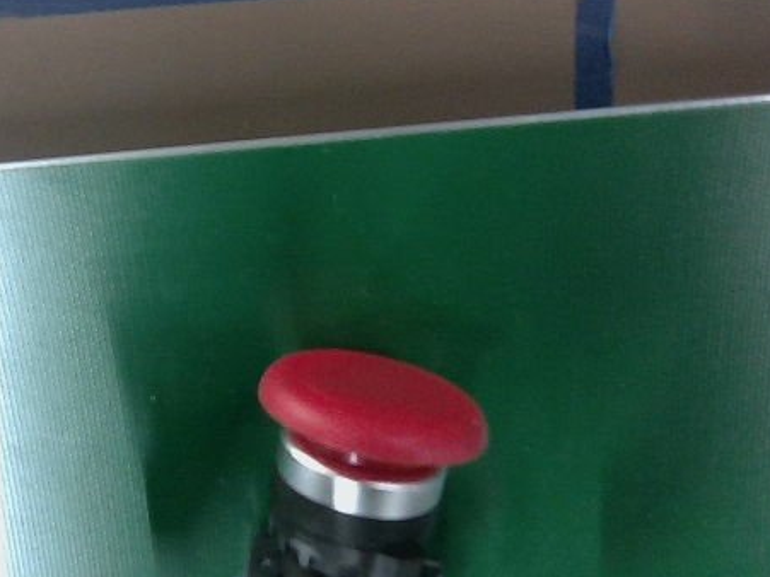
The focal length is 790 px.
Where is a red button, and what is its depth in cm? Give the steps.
Pixel: (393, 417)
Opposite edges: (258, 394), (487, 440)
Size in the image = √((487 - 258)² + (440 - 394)²) = 234 px
Physical size ≈ 4.2 cm
Distance from the camera = focal length × physical size / size in the image = 790 × 4.2 / 234 = 14.2 cm
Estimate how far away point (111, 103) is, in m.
0.210
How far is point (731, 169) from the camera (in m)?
0.145
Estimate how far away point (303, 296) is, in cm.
15.2
